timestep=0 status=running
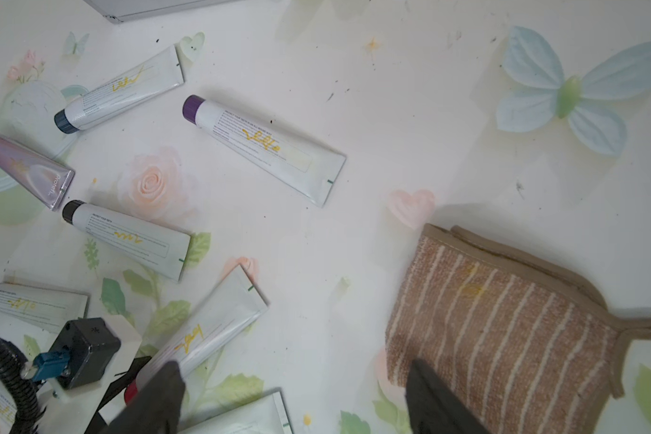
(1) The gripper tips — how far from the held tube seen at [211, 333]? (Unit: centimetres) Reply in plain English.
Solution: The distance from the fingertips to the held tube seen at [211, 333] is 25.5 cm.
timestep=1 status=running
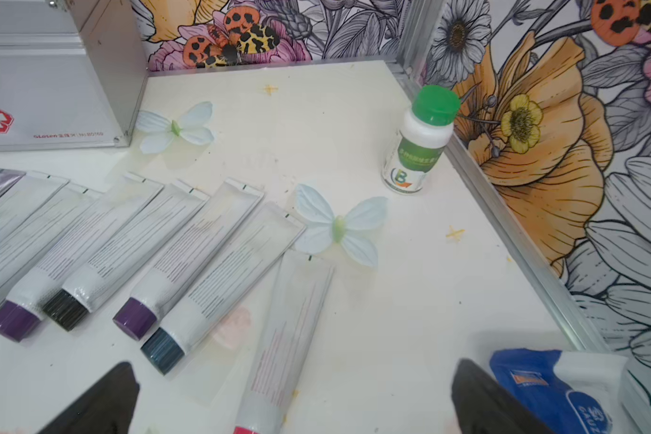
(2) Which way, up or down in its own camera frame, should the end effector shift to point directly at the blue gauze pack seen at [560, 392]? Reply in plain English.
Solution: To point right at the blue gauze pack seen at [560, 392], the image-frame shift for the gripper is down.
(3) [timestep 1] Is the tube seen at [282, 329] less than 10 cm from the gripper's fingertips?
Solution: nope
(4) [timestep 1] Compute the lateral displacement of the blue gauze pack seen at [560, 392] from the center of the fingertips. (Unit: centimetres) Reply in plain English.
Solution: The left/right gap between the gripper fingers and the blue gauze pack seen at [560, 392] measures 20.5 cm to the right.
